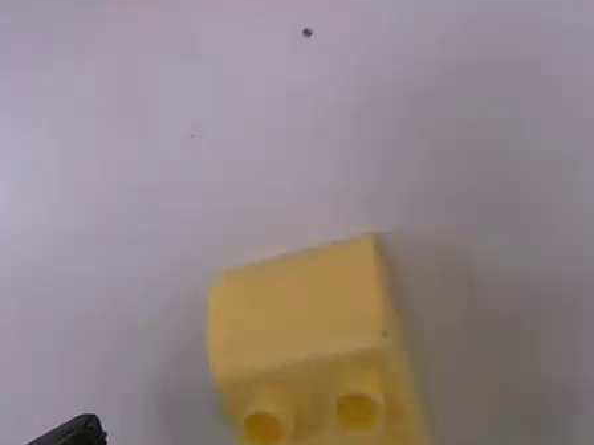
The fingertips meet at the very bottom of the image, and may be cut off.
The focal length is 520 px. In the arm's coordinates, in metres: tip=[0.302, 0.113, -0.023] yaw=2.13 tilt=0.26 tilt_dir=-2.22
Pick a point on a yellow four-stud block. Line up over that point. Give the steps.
Yellow four-stud block: pixel (304, 310)
Going straight down, the gripper lands at: (355, 441)
Offset right in the picture ≈ -0.009 m
Offset up in the picture ≈ 0.026 m
Picture right, in the arm's axes = (cos(yaw), sin(yaw)) = (cos(2.13), sin(2.13)) = (-0.531, 0.848)
Picture up, in the arm's axes = (-sin(yaw), cos(yaw)) = (-0.848, -0.531)
Move = offset right × picture right + offset up × picture up = -0.009 × (-0.531, 0.848) + 0.026 × (-0.848, -0.531) = (-0.017, -0.021) m
Target = tip + move = (0.302, 0.113) + (-0.017, -0.021) = (0.285, 0.092) m
Length of the move = √((-0.017)² + (-0.021)²) = 0.027 m
Lined up to begin with (within 0.02 m)? 0.027 ≥ 0.02, so no
